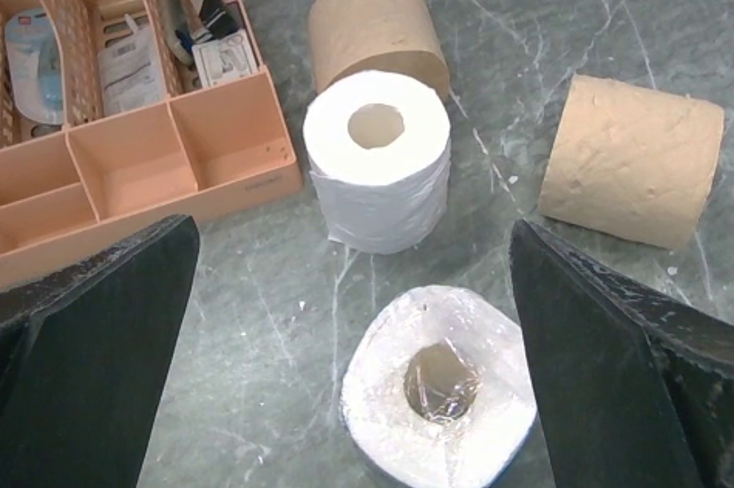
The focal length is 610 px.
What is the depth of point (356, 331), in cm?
45.3
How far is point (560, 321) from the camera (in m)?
0.106
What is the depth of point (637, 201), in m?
0.416
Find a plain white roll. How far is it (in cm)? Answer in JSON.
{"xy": [377, 156], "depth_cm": 41.9}
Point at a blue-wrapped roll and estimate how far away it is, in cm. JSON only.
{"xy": [434, 411], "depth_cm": 31.4}
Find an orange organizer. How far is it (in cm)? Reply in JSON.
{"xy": [231, 156], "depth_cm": 54.8}
